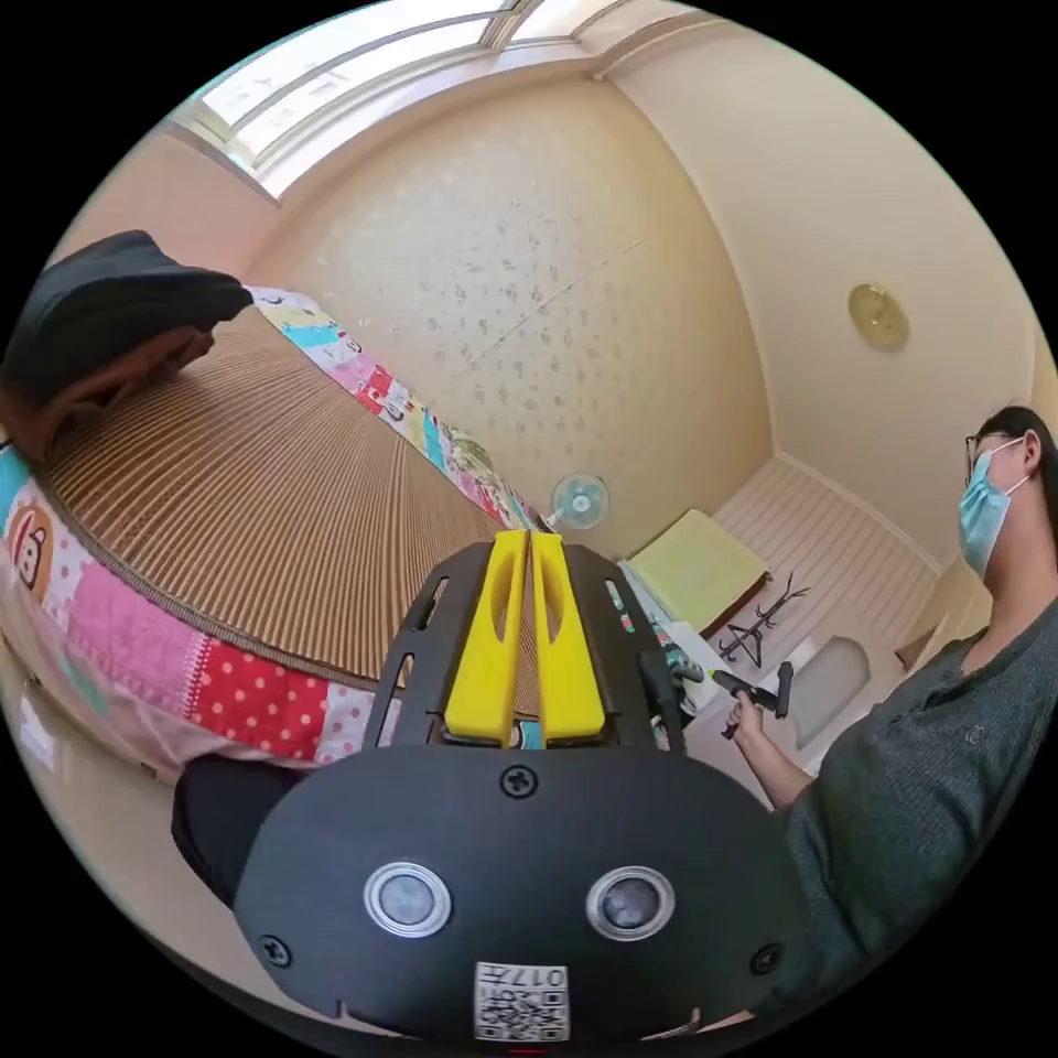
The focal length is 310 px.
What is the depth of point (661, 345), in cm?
190.4
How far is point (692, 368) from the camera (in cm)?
207.0
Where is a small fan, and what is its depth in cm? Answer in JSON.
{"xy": [579, 501], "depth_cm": 212.9}
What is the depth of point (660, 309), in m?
1.732
